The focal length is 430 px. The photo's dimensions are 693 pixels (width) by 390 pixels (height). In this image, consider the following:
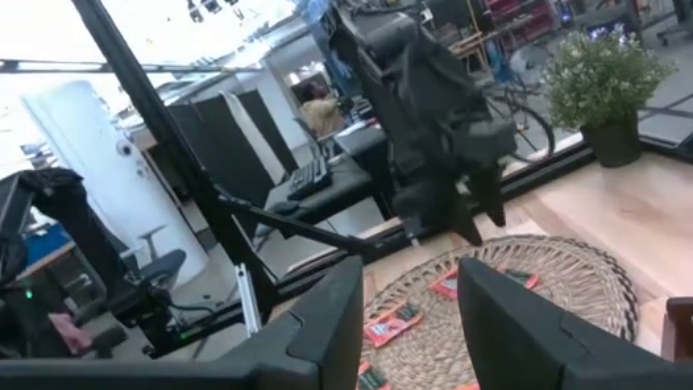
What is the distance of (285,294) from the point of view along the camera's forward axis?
0.847 meters

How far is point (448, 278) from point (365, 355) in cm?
16.3

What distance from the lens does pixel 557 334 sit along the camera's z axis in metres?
0.064

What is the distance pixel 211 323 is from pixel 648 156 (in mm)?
850

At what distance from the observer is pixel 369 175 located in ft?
3.945

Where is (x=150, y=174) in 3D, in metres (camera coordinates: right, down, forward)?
(-1.710, -0.178, 3.861)

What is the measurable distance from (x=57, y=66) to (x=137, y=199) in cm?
141.6

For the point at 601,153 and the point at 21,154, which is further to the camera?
the point at 21,154

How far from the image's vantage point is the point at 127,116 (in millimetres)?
3830

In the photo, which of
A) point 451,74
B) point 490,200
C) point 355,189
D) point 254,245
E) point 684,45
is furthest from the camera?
point 684,45

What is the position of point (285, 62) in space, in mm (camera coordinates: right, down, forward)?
(-596, -1303, 4280)

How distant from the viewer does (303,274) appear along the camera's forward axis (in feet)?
2.883

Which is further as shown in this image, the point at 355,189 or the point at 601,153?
the point at 355,189

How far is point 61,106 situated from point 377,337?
12.898 feet

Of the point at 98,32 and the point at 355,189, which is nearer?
the point at 98,32

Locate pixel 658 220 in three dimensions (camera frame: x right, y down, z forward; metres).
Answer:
(0.389, 0.032, 0.511)

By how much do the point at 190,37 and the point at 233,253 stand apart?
3938 millimetres

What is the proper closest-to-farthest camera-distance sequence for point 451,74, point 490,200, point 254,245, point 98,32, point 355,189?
point 451,74
point 490,200
point 98,32
point 254,245
point 355,189

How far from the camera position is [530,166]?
0.807 m

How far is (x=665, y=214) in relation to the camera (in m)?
0.514

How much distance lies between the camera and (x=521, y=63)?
13.769 ft

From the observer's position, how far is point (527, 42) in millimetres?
4143

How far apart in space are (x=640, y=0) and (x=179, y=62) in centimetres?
444.6
